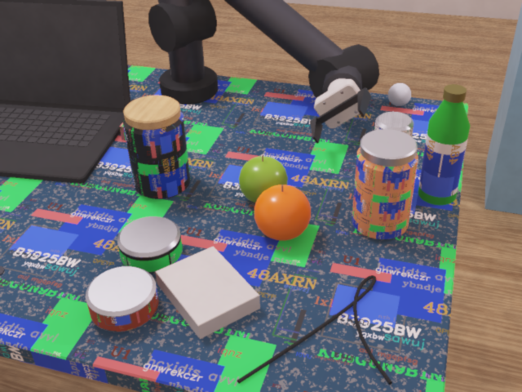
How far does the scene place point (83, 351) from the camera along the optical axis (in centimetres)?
73.4

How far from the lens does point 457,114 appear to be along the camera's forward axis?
0.865 metres

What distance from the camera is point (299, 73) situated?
3055 mm

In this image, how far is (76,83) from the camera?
1.167m

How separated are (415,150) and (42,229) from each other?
1.772 feet

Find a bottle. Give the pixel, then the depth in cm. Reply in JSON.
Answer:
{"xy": [444, 149], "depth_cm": 88.6}

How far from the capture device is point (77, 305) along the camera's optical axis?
79.4cm

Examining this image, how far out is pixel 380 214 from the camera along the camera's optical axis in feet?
2.788

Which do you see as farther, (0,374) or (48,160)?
(0,374)

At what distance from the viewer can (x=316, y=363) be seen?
2.337ft

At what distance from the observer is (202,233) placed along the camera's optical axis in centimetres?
90.4

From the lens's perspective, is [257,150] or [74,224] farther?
[257,150]

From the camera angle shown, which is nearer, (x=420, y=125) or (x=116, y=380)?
(x=116, y=380)

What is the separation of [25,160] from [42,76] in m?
0.206

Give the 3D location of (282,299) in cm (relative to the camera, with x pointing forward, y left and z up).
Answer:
(79.5, -2.7, -13.0)

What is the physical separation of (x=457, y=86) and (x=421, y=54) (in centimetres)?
245.8

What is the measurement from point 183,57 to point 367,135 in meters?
0.481

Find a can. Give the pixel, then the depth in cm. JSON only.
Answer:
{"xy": [122, 299], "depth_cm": 75.2}

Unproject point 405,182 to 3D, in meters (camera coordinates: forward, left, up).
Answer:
(0.825, -0.189, 0.018)
